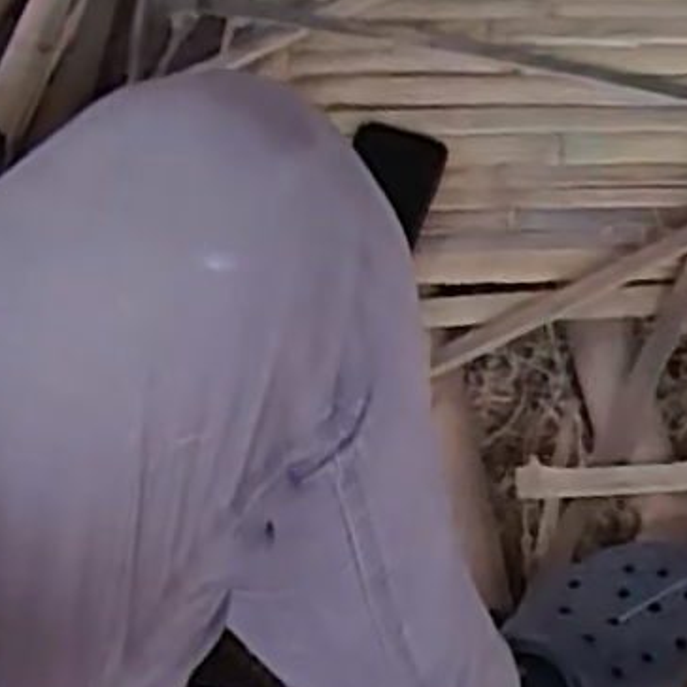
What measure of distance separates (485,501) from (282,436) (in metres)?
0.533

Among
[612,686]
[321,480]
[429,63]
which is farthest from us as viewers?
[429,63]

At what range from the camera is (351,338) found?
1.359 feet

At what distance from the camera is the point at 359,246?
1.341ft

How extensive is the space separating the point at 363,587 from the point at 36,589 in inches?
6.47

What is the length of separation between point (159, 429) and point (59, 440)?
0.028 metres

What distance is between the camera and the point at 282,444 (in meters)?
0.405

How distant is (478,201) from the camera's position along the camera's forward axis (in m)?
1.014

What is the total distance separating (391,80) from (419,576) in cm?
63.4

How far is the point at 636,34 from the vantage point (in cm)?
105.9

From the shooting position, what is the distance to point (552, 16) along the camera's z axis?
3.543ft

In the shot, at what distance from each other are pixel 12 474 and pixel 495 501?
0.579 meters

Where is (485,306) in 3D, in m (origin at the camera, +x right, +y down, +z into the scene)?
(0.110, -0.028, 0.955)

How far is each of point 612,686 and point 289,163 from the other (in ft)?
1.466

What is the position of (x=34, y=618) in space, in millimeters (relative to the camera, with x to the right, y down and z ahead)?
(-89, 80, 370)

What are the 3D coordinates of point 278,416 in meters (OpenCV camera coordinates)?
(-0.020, 0.023, 0.399)

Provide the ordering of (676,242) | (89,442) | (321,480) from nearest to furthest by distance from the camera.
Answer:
(89,442)
(321,480)
(676,242)

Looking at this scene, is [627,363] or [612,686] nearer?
[612,686]

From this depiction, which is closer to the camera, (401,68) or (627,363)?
(627,363)

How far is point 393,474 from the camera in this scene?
1.540 feet

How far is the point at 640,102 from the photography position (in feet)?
3.394

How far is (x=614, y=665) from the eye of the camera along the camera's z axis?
0.722m

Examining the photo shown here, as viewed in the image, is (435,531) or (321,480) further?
(435,531)
